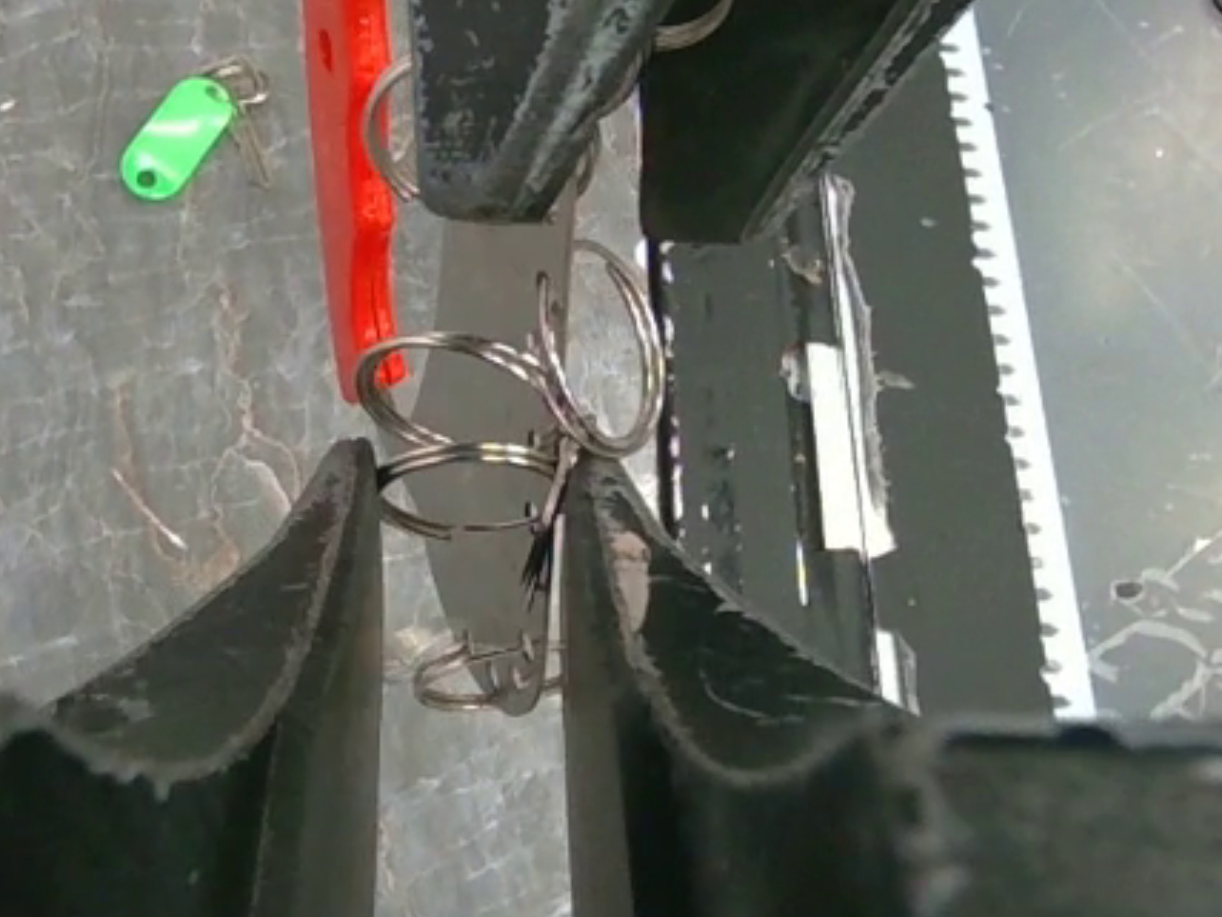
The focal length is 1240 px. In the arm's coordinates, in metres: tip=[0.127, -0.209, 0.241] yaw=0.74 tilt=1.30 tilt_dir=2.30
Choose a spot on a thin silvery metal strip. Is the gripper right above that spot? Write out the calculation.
Thin silvery metal strip: pixel (1037, 535)
Spot straight below the gripper: (474, 466)
Offset right in the image ≈ 0.187 m
Offset up in the image ≈ 0.050 m, after correcting for the viewing angle (in raw pixels, the point is below the landing spot)
Image right, in the arm's axes = (cos(yaw), sin(yaw)) = (cos(0.74), sin(0.74)) = (0.738, 0.674)
Image up, in the arm's axes = (-sin(yaw), cos(yaw)) = (-0.674, 0.738)
Move = offset right × image right + offset up × image up = 0.187 × (0.738, 0.674) + 0.050 × (-0.674, 0.738) = (0.104, 0.163) m
Target = tip + move = (0.127, -0.209) + (0.104, 0.163) = (0.231, -0.046) m
Distance to move = √(0.104² + 0.163²) = 0.193 m
Lined up (within 0.02 m)? 0.193 ≥ 0.02, so no
